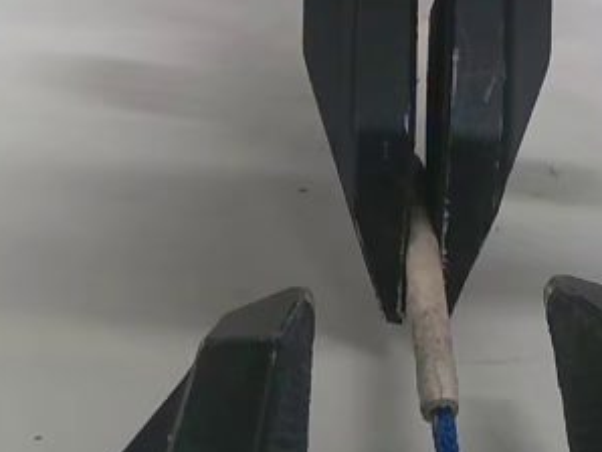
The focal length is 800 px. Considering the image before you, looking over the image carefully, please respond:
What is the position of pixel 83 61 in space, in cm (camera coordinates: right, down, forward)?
(-4.3, -3.3, 16.5)

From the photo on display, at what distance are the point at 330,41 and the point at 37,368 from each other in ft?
0.193

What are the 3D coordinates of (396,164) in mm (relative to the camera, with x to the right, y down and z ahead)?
(12, -8, 101)

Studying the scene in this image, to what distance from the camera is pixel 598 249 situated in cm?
13.5

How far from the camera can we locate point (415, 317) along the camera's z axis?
0.098 metres

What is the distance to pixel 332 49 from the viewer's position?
10.4cm

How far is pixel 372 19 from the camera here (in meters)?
0.103

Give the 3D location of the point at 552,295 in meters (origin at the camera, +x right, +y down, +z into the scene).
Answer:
(0.028, 0.008, 0.088)

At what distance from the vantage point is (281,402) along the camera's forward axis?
0.238 ft

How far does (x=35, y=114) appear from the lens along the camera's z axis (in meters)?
0.152

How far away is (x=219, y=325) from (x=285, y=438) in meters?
0.014

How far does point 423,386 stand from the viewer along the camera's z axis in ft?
0.297

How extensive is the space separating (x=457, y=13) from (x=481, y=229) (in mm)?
28

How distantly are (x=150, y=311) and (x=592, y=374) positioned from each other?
6.4 cm

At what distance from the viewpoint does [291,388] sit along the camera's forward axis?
7.7cm

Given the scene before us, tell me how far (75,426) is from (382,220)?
0.047 m

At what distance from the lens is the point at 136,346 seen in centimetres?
11.3
